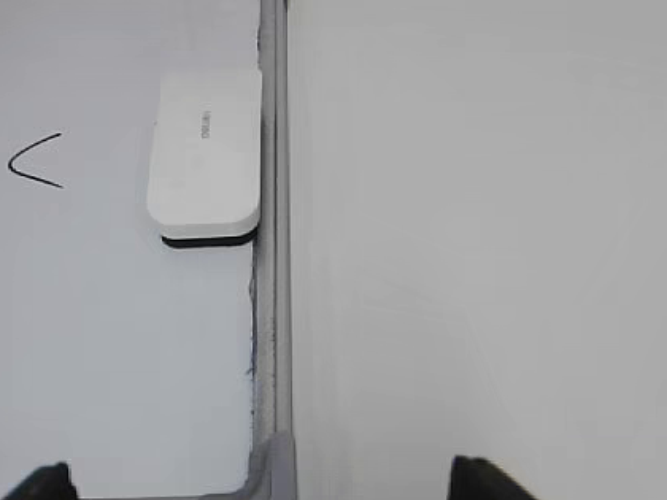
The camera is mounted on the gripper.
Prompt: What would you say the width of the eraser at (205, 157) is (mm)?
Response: 61 millimetres.

